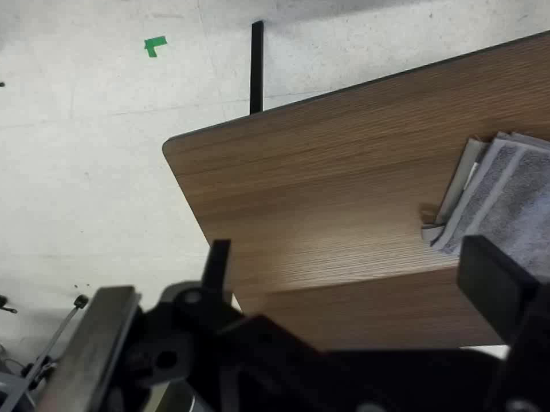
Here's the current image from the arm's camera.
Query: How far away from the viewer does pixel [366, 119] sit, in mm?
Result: 534 millimetres.
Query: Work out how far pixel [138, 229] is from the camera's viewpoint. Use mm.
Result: 1800 millimetres.
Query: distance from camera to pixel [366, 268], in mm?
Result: 658 millimetres.
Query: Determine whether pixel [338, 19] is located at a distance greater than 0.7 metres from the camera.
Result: Yep.
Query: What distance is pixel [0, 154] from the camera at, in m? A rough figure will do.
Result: 1.75 metres.
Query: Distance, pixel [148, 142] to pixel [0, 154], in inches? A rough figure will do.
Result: 28 inches.
